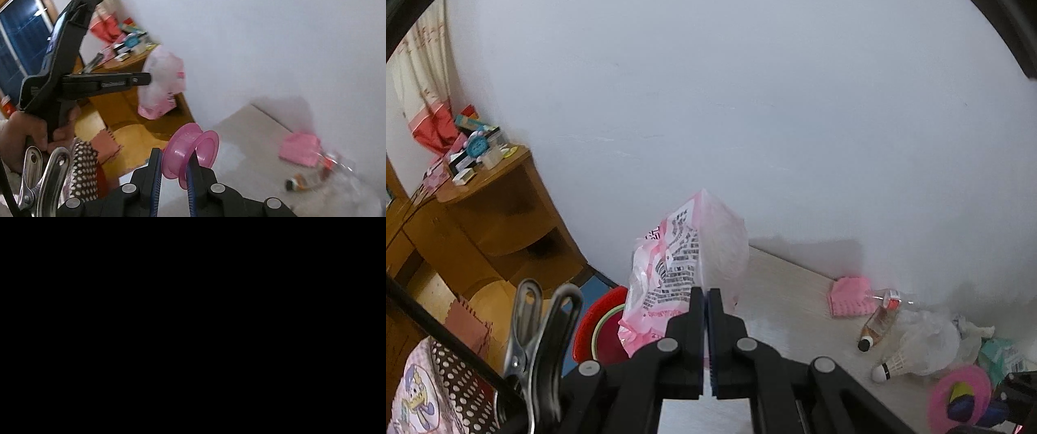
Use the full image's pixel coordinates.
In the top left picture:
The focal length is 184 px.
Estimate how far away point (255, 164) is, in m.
0.347
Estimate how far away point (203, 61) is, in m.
0.687
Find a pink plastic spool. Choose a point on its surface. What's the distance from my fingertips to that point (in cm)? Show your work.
Where the fingertips would meet: at (176, 156), depth ≈ 12.9 cm
Pink plastic spool: at (190, 154), depth ≈ 11.3 cm
Forward = object depth − fingertip depth = 11.3 − 12.9 = -1.6 cm
Right of the fingertips ≈ 0.8 cm
Down from the fingertips ≈ -0.6 cm
Straight-line distance = √(forward² + right² + down²) = √((-1.6)² + 0.8² + (-0.6)²) = 1.9 cm
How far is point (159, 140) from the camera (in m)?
1.741
